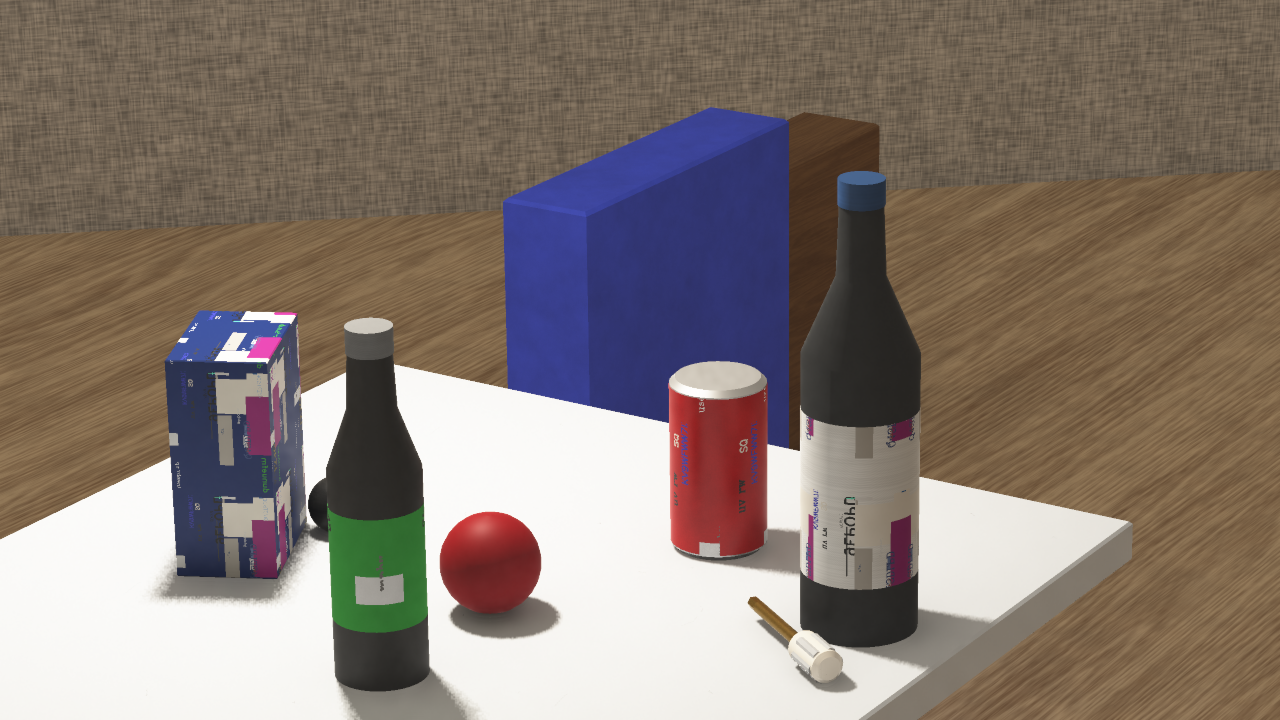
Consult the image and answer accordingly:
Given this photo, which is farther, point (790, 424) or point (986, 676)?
point (790, 424)

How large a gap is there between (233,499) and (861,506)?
0.43 metres

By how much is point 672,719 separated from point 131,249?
3.65 meters

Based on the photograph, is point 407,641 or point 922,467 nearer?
point 407,641

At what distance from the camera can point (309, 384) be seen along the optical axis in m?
5.27

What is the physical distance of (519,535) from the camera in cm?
244.7

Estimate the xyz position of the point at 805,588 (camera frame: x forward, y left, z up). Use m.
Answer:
(2.425, -0.106, -0.146)

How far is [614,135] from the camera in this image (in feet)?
19.70

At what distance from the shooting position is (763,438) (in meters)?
2.54

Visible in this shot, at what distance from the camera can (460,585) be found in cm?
244.2

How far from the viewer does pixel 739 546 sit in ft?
8.36

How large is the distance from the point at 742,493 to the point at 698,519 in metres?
0.04

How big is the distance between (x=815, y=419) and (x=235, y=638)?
402mm

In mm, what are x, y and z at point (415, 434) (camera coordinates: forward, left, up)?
(2786, 165, -55)

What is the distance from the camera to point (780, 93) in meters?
6.02

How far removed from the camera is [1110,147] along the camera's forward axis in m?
6.12

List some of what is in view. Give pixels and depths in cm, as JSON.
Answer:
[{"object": "can", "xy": [718, 460], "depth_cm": 252.3}, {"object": "box", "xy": [236, 444], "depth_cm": 250.1}]

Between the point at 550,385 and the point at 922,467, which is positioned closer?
the point at 550,385
